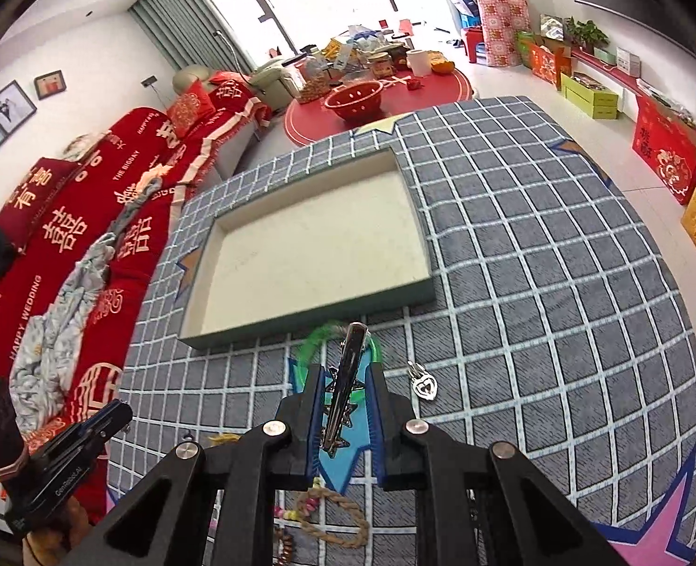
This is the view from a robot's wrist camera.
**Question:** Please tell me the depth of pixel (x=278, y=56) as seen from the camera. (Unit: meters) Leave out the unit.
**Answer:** 2.386

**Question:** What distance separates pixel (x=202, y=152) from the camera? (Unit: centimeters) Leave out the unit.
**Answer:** 132.3

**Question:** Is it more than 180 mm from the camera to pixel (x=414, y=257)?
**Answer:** yes

